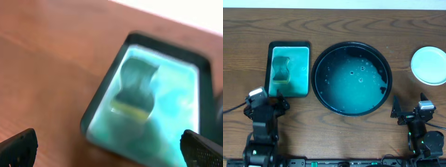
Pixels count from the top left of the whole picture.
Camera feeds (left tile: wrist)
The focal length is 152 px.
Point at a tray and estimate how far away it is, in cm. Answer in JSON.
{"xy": [98, 100], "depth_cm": 26.0}
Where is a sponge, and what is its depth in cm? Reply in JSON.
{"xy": [135, 88], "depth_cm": 26.3}
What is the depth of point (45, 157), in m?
0.203
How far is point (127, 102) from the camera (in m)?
0.242
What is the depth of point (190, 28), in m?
0.476
